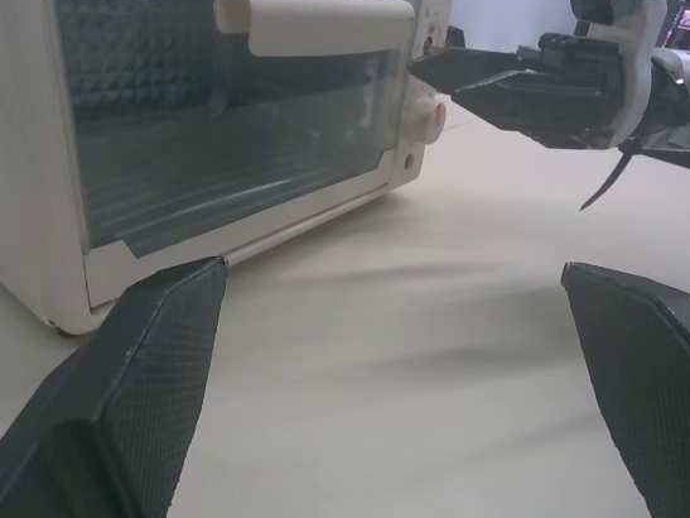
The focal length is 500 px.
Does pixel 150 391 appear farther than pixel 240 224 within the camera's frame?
No

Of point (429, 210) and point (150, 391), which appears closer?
point (150, 391)

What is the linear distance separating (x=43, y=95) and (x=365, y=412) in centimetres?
17.8

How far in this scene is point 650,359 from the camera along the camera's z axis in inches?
2.82

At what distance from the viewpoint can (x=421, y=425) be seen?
22.5cm

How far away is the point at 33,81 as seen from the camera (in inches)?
6.70

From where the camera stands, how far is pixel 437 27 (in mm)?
339

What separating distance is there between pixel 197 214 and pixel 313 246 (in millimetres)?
99

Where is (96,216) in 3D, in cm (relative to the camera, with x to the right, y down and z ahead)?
(-10.4, -1.8, 21.0)

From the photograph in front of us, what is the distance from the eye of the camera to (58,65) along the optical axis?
0.173 metres

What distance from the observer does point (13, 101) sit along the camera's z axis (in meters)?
0.179

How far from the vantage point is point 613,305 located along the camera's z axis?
82mm

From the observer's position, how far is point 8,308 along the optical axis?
25.9 cm

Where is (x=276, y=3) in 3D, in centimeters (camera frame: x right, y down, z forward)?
(-2.8, -10.7, 20.6)

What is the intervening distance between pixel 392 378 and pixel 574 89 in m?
0.177

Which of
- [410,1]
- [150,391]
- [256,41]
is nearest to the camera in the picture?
[150,391]

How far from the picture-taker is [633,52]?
0.244 m

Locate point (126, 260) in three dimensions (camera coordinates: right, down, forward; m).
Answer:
(-0.098, 0.001, 0.228)

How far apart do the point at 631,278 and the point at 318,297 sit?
0.725 ft

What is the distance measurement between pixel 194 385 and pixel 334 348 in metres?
0.179

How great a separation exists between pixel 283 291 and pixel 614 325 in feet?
0.745

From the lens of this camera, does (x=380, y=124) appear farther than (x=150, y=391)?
Yes

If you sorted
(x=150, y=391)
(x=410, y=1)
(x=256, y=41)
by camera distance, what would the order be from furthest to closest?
(x=410, y=1) > (x=256, y=41) > (x=150, y=391)
